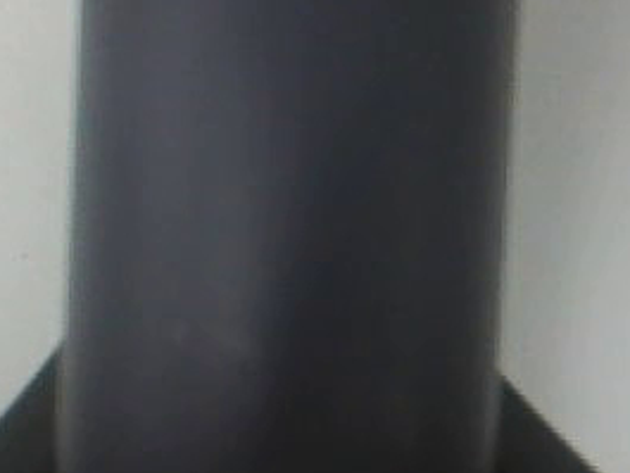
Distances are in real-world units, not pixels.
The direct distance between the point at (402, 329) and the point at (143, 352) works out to 1.8 cm.
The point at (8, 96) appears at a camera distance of 25.0 cm.
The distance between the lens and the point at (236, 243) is 8.1 cm.
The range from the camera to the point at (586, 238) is 27.1 cm.
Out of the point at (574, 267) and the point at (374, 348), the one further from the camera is the point at (574, 267).
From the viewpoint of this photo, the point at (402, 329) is 8.5 cm away.
